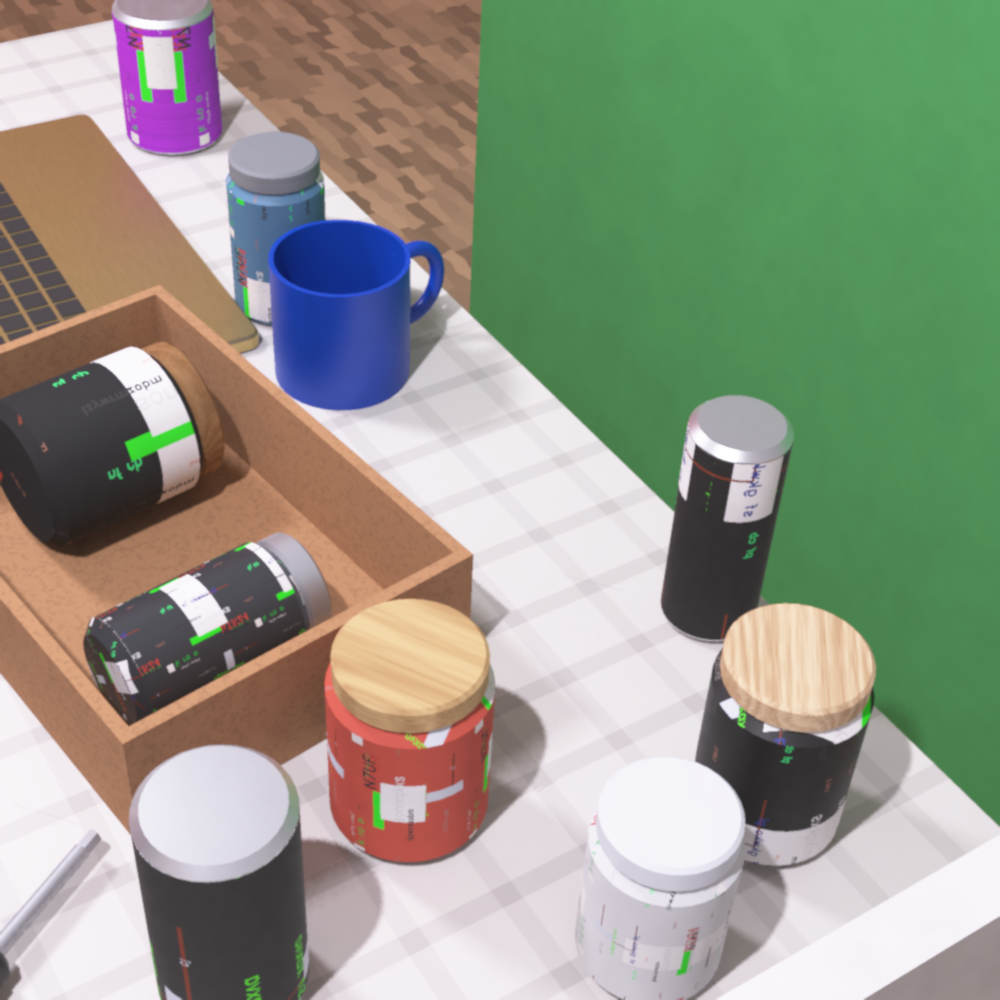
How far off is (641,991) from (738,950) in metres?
0.06

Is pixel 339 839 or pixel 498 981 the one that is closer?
pixel 498 981

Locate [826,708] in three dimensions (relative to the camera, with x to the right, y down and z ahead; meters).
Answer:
(0.141, 0.090, 0.690)

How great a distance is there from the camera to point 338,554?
906mm

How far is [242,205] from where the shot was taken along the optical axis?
3.321 feet

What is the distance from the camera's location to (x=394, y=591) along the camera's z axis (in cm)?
78.3

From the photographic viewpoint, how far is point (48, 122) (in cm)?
124.2

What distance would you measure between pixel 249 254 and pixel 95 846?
1.430 feet

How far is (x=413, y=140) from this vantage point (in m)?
2.76

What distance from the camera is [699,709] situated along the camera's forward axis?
2.738 feet

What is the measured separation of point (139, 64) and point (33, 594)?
48.7 centimetres

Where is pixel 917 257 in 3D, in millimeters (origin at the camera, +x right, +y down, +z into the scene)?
(316, -183, 1210)

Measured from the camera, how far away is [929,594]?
132.8 cm

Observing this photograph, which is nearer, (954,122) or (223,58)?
(954,122)

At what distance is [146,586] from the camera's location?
0.88 m

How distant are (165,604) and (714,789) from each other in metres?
0.29

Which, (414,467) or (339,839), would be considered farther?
(414,467)

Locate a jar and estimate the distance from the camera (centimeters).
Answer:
[204, 624], 78.2 centimeters
